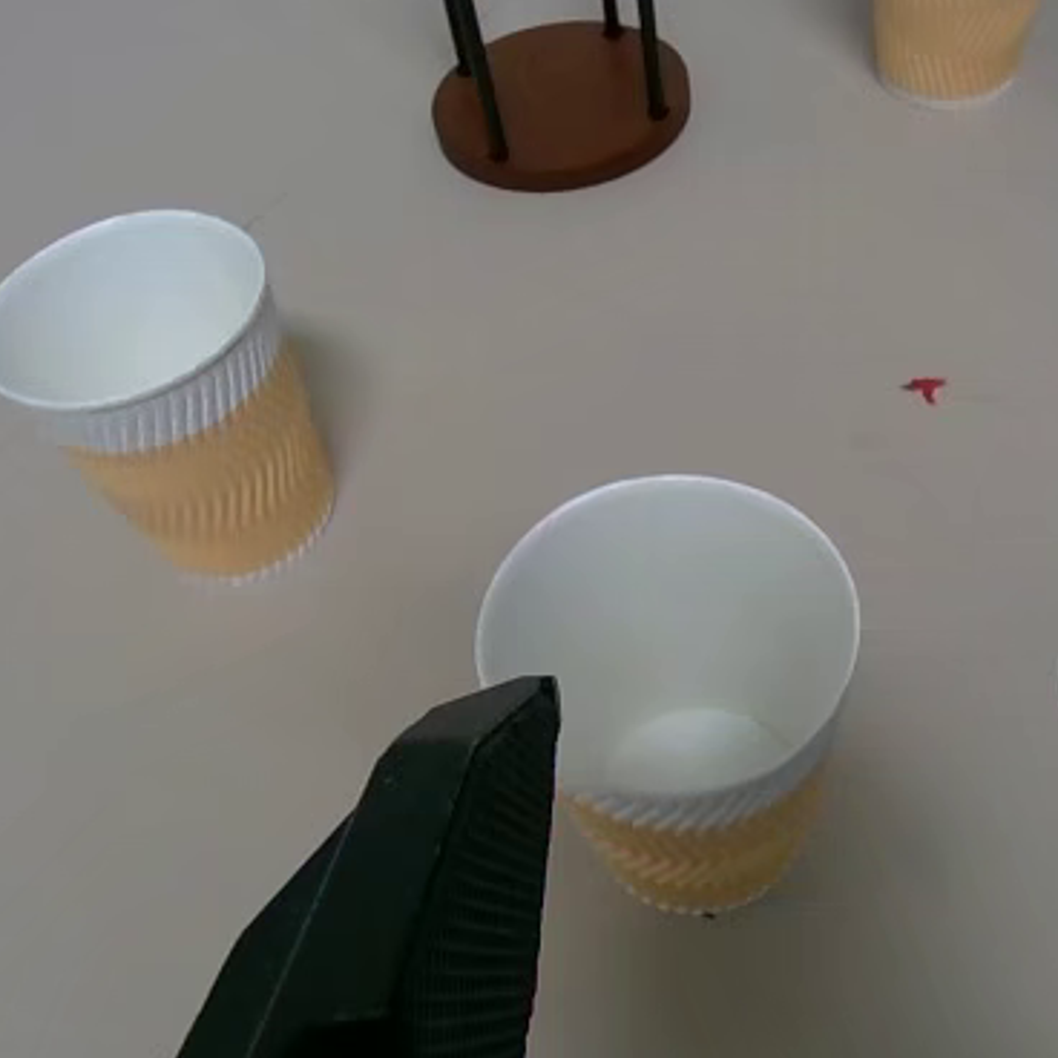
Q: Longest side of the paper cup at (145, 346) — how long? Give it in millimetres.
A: 94 mm
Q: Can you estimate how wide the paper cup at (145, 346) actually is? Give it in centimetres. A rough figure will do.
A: 6 cm
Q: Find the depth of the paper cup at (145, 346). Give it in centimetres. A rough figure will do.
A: 29 cm
